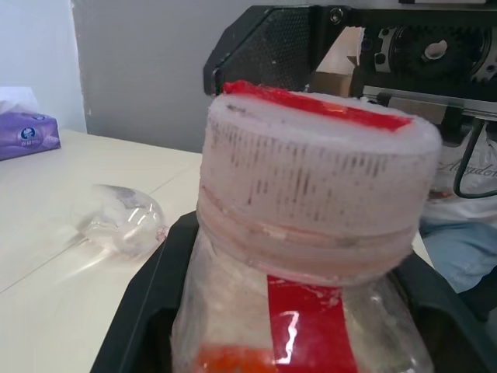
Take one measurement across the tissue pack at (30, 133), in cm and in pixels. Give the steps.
Actual span ≈ 7.2 cm
Edge pixels: (30, 113), (30, 153)
Apparent span = 153 − 113 = 40 px
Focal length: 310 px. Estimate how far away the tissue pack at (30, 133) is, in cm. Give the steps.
Depth = focal length × actual span / apparent span = 310 × 7.2 / 40 = 55.8 cm
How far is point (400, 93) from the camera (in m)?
0.13
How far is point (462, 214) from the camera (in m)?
0.83
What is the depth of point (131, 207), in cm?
31.0
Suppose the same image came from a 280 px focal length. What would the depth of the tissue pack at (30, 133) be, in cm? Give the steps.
Depth = focal length × actual span / apparent span = 280 × 7.2 / 40 = 50.4 cm
